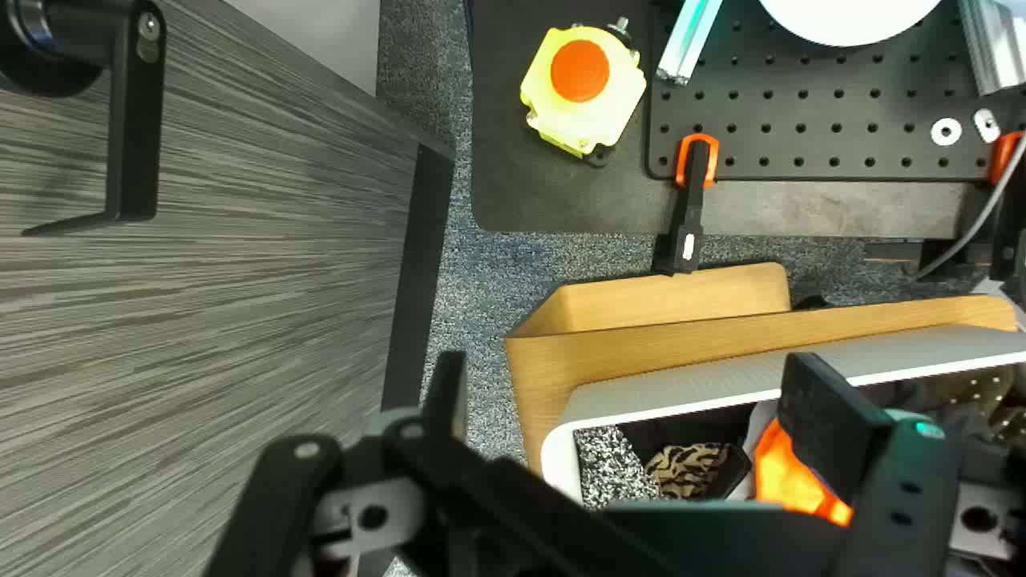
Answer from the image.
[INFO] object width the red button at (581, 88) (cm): 4.5
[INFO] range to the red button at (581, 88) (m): 0.455
